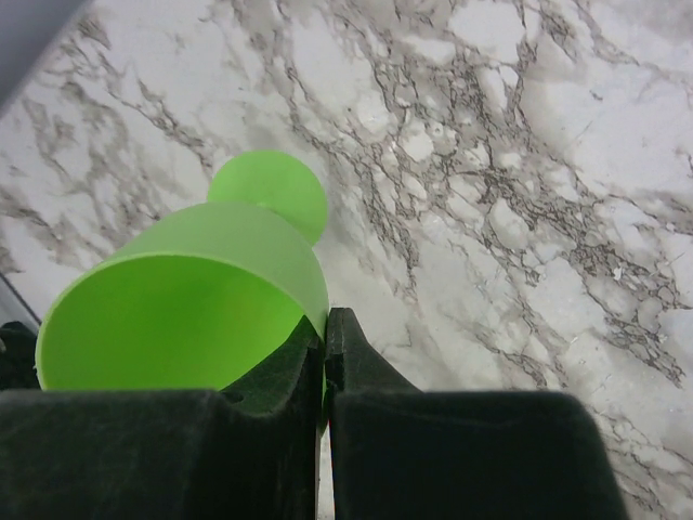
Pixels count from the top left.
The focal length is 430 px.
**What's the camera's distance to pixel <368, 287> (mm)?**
I'd say 338 millimetres.

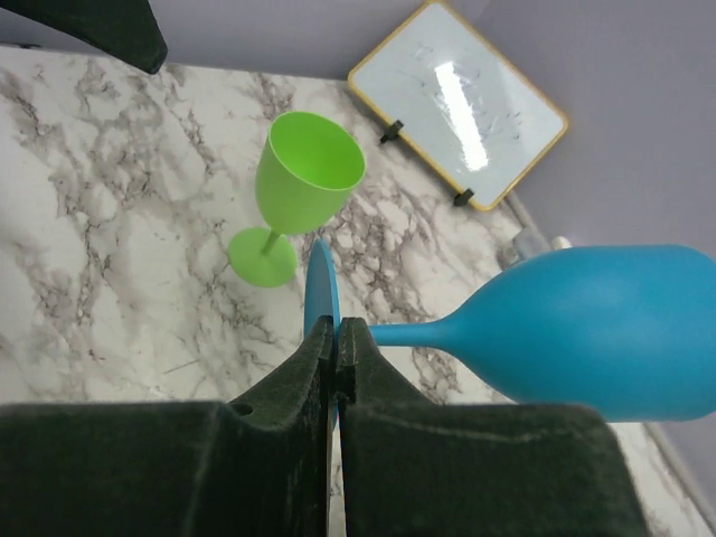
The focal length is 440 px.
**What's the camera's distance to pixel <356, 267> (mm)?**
I'd say 526 millimetres.

